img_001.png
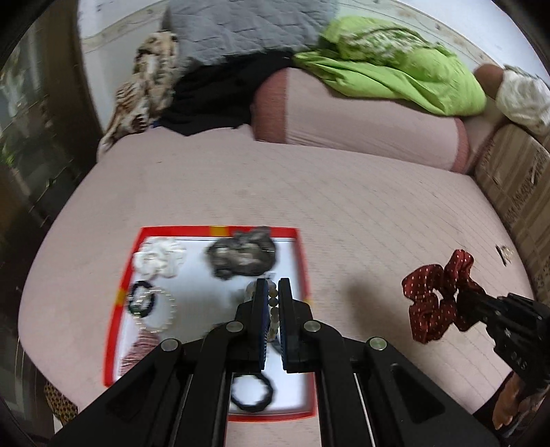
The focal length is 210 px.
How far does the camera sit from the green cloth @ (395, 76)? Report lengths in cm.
42.6
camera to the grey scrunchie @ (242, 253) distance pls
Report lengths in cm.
24.2
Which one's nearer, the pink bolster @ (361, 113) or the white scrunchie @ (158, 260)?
white scrunchie
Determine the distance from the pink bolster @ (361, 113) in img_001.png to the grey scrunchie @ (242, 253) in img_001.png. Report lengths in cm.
53.6
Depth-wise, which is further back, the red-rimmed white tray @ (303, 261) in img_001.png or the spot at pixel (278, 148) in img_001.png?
spot at pixel (278, 148) in img_001.png
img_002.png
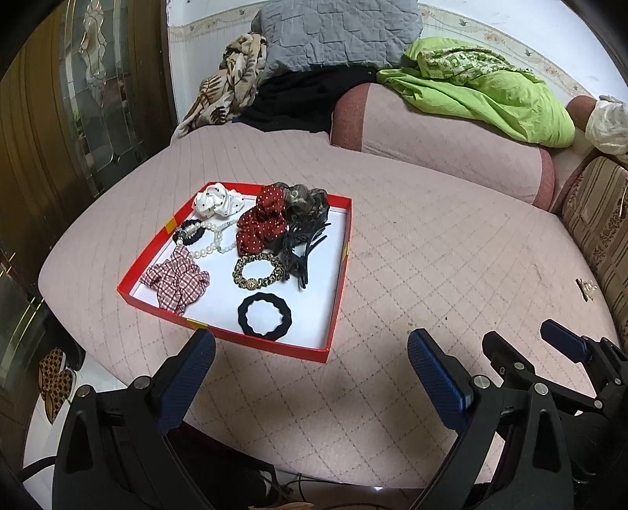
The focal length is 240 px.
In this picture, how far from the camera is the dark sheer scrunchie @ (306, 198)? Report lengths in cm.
30.7
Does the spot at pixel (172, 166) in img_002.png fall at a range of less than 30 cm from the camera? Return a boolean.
False
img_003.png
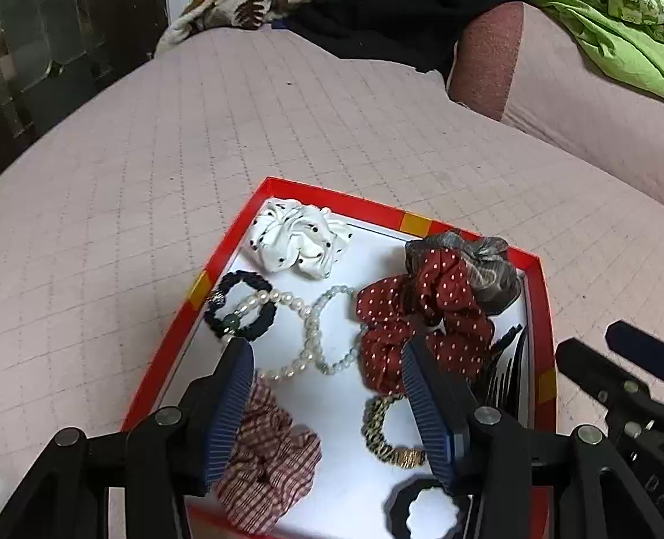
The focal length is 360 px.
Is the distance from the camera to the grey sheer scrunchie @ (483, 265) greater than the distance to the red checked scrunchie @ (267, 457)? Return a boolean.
True
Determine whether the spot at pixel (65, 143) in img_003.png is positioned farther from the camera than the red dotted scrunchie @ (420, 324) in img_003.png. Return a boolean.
True
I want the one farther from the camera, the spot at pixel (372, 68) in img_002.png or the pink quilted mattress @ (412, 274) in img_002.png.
spot at pixel (372, 68) in img_002.png
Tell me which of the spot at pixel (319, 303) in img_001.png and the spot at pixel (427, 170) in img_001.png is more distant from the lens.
spot at pixel (427, 170) in img_001.png
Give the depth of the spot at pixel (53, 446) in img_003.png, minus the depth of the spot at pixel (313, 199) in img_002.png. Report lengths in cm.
-25.3
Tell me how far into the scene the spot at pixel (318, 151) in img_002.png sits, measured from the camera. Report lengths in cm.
60.9
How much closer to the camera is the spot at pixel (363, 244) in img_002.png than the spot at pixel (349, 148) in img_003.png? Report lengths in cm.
5.4
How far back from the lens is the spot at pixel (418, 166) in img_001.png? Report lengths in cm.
54.7
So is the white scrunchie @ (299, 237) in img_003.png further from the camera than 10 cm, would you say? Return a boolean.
True
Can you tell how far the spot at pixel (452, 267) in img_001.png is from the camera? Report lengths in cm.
14.0
